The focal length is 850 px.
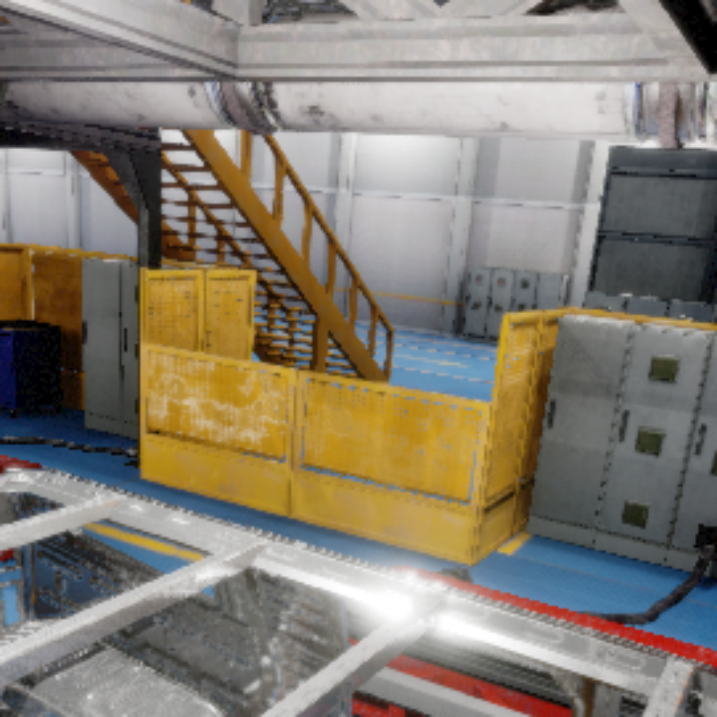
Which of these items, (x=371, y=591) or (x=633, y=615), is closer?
(x=371, y=591)

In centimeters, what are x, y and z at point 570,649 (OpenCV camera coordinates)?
(54, 75, 205)

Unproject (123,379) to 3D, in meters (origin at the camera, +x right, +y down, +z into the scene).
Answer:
(-3.04, 0.36, 11.13)

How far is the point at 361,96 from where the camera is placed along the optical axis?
4020 millimetres

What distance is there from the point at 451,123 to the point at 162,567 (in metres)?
4.55

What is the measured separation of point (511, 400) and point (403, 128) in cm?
417

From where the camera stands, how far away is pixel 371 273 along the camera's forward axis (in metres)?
28.4

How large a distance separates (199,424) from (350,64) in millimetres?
5706

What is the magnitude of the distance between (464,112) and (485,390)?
14.0 m

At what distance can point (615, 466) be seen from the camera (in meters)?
8.08

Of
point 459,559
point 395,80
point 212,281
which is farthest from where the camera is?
point 212,281

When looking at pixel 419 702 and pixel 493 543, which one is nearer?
pixel 419 702

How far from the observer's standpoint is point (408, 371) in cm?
1915

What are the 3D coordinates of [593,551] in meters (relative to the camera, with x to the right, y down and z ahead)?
(2.35, 1.95, 8.18)

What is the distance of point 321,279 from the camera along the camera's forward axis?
2936 cm

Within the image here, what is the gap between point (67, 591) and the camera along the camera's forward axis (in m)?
3.39

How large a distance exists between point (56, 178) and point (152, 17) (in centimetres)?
3340

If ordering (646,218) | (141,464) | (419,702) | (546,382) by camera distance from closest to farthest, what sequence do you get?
(419,702), (546,382), (141,464), (646,218)

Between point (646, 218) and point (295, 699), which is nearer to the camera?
point (295, 699)

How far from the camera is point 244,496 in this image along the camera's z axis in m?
8.75

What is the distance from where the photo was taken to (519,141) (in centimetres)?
2581

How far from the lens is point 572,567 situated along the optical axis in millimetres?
7690

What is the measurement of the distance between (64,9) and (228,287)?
729 centimetres
